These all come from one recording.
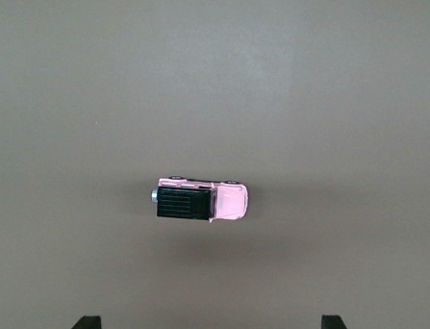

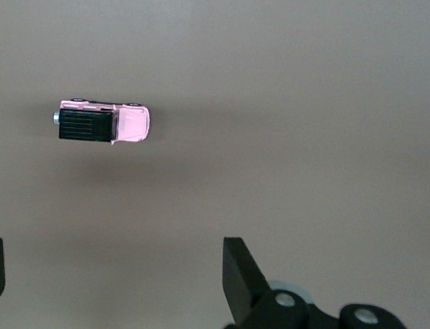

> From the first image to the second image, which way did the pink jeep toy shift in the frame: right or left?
left
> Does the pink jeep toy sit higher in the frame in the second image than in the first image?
yes
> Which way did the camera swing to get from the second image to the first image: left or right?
left
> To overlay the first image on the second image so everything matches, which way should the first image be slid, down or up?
up
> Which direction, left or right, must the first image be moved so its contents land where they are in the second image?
left
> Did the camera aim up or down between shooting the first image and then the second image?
down
